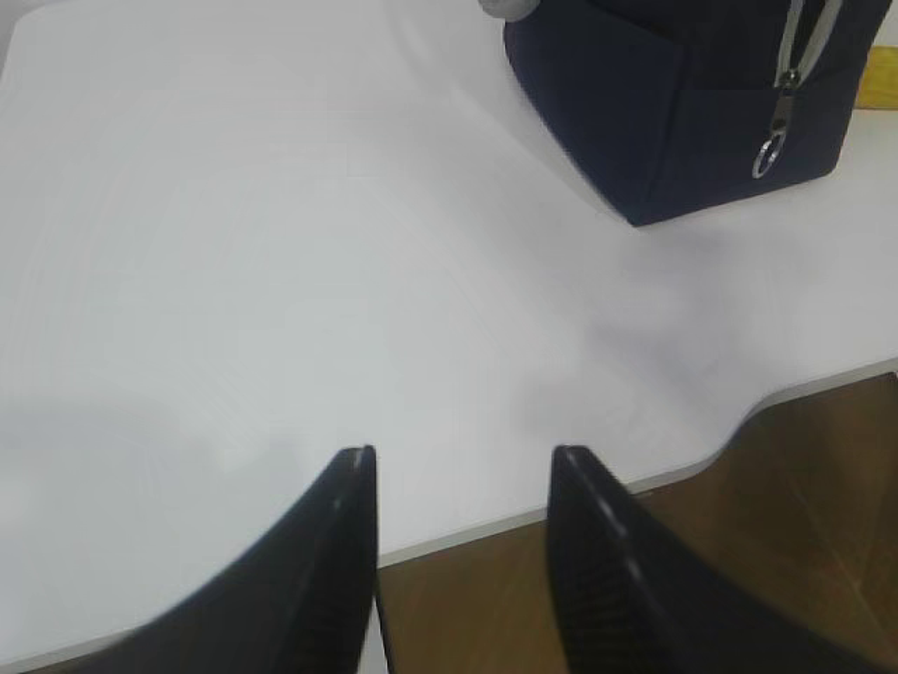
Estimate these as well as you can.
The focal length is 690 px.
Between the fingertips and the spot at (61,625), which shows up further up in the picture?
the fingertips
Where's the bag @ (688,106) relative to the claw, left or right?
right
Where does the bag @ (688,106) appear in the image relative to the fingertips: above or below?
above
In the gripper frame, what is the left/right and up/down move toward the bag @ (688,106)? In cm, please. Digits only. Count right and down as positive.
(12.2, -4.4)
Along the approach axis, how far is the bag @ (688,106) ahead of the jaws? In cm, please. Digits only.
28.1
